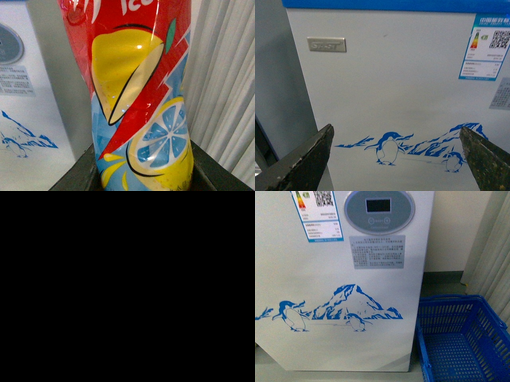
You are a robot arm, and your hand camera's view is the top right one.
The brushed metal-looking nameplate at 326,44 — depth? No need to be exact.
28 centimetres
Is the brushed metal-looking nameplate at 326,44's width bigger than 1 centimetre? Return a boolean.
true
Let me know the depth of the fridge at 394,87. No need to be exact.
31 centimetres
